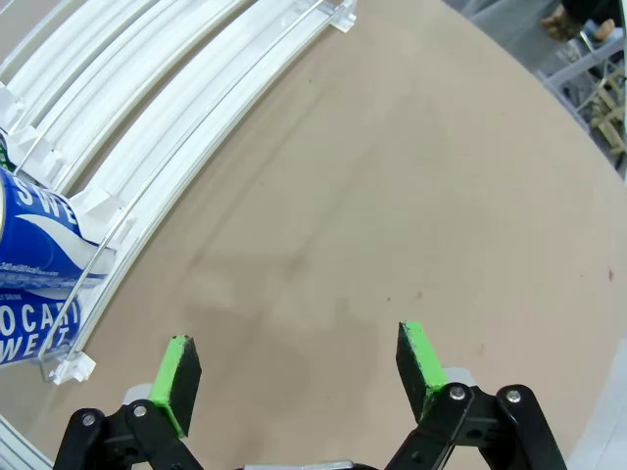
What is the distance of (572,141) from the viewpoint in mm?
329

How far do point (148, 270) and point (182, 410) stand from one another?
0.144 meters

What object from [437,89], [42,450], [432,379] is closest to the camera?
[432,379]

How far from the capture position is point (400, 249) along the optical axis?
26.7cm

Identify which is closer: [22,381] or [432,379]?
[432,379]

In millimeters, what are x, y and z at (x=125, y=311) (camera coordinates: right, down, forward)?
(-133, 48, 225)

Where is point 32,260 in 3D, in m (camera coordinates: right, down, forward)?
(-0.125, 0.008, 0.123)

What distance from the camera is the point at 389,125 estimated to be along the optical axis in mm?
278

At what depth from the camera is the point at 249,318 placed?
0.240 metres

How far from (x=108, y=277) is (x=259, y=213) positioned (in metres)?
0.117

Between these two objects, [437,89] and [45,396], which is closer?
[45,396]

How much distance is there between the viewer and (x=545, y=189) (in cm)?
30.7

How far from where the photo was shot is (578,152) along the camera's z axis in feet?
1.081

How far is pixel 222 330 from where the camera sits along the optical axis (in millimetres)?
235

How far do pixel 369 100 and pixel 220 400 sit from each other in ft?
0.857

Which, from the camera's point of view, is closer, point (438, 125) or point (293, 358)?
point (293, 358)

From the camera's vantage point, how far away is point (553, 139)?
0.320 metres

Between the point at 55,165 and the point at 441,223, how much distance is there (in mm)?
308

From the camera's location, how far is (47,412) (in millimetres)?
200

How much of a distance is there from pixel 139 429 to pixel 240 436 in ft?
0.539

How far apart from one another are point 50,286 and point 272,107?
200 millimetres

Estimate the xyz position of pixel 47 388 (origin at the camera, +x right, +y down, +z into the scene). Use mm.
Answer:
(-206, 112, 203)

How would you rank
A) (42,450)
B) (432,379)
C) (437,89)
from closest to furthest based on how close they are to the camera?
1. (432,379)
2. (42,450)
3. (437,89)
